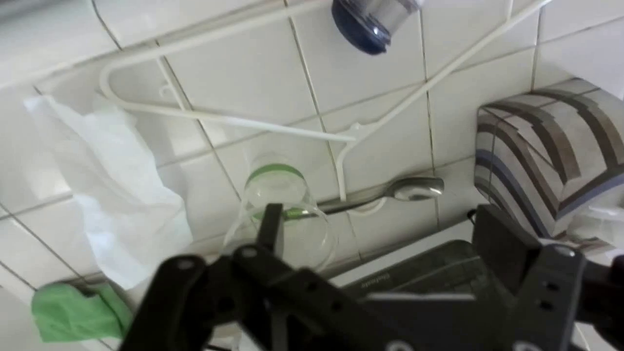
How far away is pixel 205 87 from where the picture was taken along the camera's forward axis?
0.325 m

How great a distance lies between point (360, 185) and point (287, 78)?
0.157m

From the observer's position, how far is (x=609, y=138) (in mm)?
285

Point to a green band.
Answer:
(277, 167)

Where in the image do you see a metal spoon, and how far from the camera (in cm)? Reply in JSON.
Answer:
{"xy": [414, 189], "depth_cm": 40.9}

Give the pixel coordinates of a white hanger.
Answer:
(263, 124)

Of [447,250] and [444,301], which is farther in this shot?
[447,250]

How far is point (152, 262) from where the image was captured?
389mm

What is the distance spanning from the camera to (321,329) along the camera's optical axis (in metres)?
0.079

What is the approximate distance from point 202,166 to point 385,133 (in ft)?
0.645

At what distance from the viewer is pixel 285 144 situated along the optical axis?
37.3cm

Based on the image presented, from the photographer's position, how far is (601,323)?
0.373 feet

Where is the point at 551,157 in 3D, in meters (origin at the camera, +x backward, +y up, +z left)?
(-0.289, 0.015, -0.193)

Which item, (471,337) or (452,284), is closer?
(471,337)

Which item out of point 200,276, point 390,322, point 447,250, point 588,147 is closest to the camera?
point 390,322

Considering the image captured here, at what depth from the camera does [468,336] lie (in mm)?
83

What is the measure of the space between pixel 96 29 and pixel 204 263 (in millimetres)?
266

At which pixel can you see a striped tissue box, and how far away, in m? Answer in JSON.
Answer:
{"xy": [541, 146], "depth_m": 0.299}

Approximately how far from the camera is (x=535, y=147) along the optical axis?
0.302 m

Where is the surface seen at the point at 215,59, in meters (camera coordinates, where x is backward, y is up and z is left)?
(-0.311, 0.102, 0.085)

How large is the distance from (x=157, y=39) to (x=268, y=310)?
0.272m
